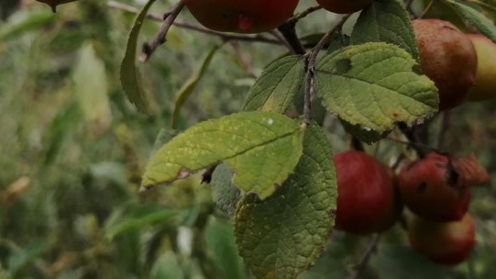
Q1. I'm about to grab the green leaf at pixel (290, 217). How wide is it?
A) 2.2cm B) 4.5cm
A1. A

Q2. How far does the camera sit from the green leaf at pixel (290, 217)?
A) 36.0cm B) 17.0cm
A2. B

